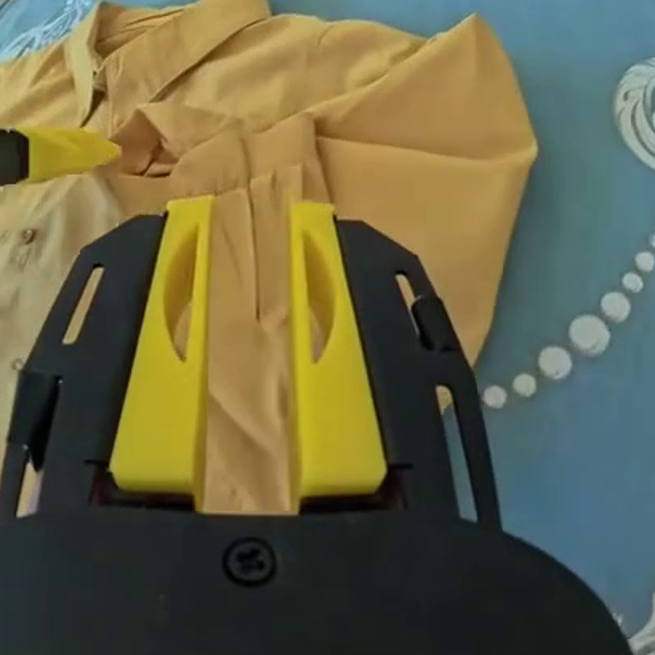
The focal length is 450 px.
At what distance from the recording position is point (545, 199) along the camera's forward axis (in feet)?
0.78

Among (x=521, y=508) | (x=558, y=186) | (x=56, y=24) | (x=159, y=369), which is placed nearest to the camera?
(x=159, y=369)

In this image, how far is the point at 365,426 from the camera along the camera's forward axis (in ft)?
0.24

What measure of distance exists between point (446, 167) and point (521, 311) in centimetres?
8.7

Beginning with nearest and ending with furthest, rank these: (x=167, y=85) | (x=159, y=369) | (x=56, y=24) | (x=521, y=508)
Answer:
(x=159, y=369) → (x=521, y=508) → (x=167, y=85) → (x=56, y=24)

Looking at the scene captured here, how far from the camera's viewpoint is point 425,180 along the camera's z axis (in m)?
0.24

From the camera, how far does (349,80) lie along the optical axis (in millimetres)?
273

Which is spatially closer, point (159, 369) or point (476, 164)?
point (159, 369)

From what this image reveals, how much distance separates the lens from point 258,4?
0.31 meters

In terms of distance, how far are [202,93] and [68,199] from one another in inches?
5.77

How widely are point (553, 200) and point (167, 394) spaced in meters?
0.24

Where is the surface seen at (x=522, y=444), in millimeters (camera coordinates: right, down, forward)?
(92, 58, 206)

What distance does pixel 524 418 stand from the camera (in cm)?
21.0

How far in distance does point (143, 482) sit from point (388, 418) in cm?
3.9

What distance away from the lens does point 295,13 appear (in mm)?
334

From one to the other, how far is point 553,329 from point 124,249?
0.673 feet

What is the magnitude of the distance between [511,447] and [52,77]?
54.6cm

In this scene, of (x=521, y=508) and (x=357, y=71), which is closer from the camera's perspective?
(x=521, y=508)

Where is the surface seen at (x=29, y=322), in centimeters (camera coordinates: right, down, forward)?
(-22.1, 0.7, 29.2)

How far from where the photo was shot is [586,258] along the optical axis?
222 mm

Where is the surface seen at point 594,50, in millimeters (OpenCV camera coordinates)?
(204, -181, 254)

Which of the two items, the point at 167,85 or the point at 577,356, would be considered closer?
the point at 577,356

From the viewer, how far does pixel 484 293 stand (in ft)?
0.73
